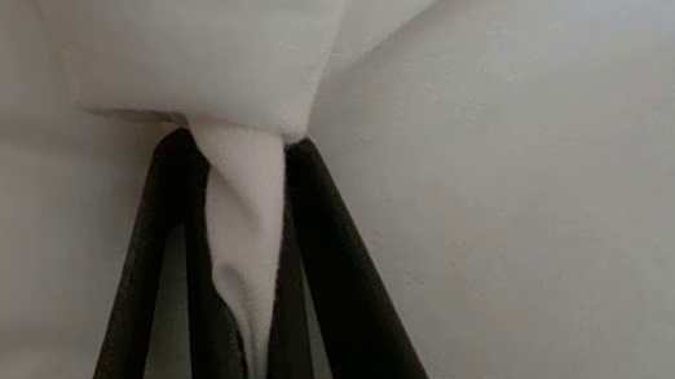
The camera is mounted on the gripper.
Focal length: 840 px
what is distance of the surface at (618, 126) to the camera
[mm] 164 millimeters.
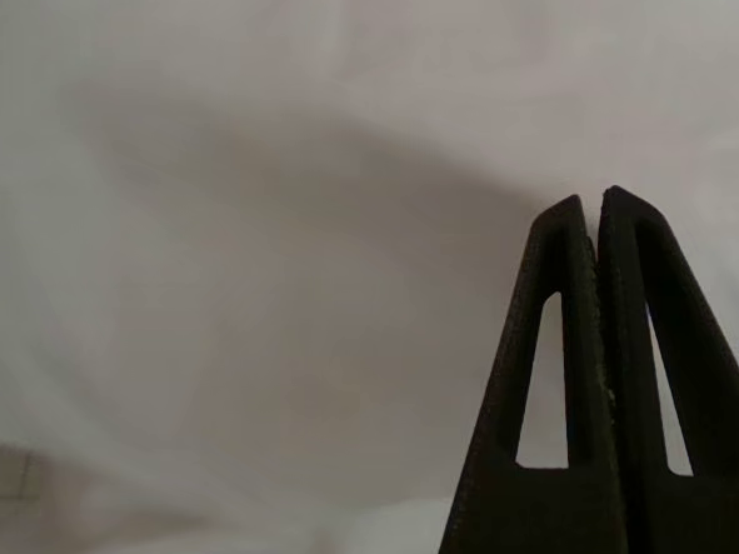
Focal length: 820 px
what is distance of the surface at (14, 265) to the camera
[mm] 168 millimeters.
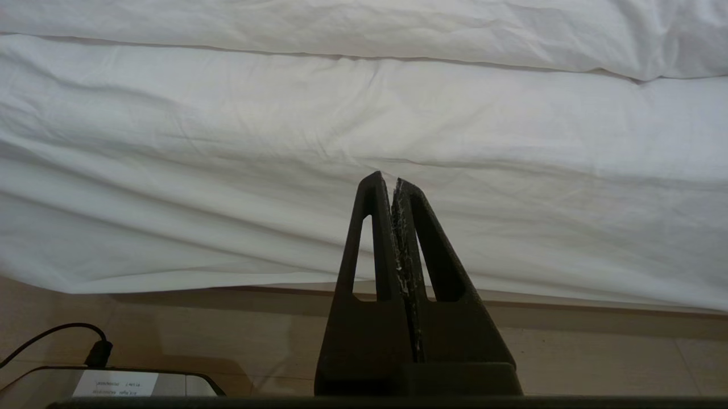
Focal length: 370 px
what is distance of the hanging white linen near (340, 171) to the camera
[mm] 351 millimeters.
